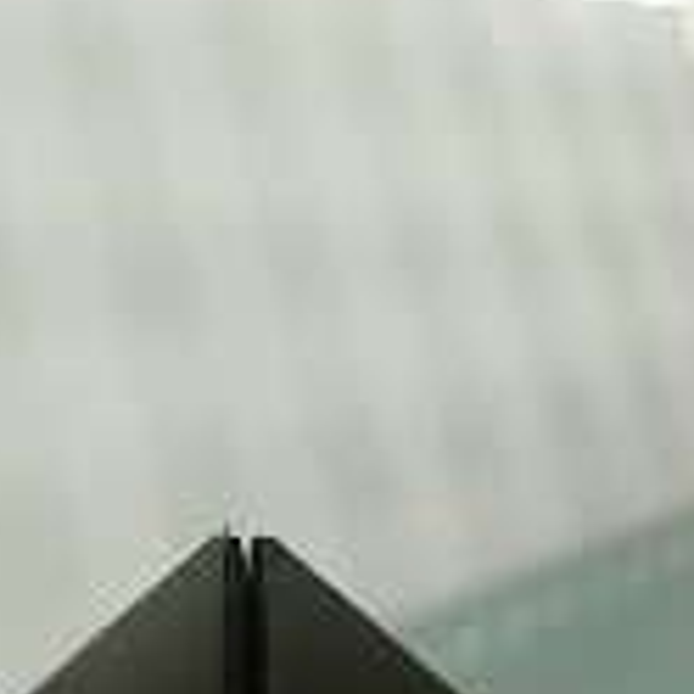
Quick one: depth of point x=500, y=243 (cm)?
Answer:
62.3 centimetres.
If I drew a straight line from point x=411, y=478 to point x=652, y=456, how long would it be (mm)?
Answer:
175 millimetres.
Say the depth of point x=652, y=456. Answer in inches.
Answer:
26.2 inches.
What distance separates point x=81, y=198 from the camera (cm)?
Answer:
45.8 centimetres.
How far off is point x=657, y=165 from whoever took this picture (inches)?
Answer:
29.2 inches.
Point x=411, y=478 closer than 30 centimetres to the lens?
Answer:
No.
